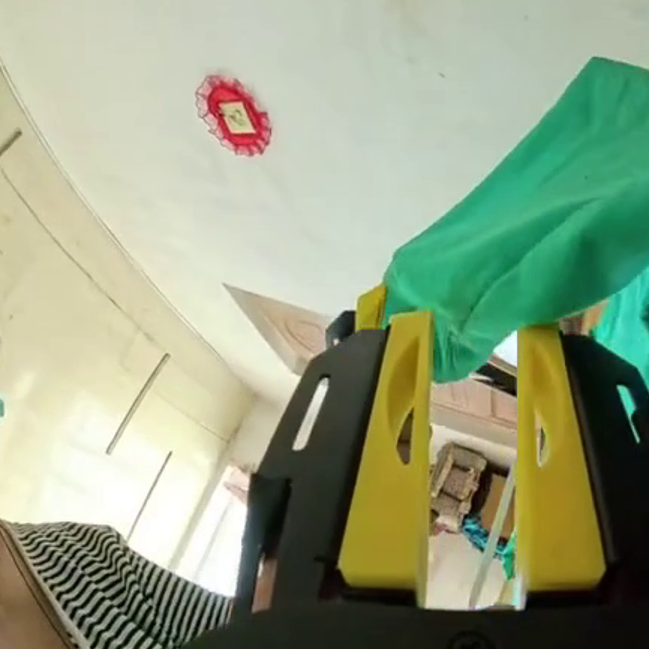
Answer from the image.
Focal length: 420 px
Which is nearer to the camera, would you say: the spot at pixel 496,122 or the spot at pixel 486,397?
spot at pixel 496,122
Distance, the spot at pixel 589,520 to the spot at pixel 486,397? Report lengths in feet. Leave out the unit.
8
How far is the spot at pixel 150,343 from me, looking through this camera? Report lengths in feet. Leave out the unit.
11
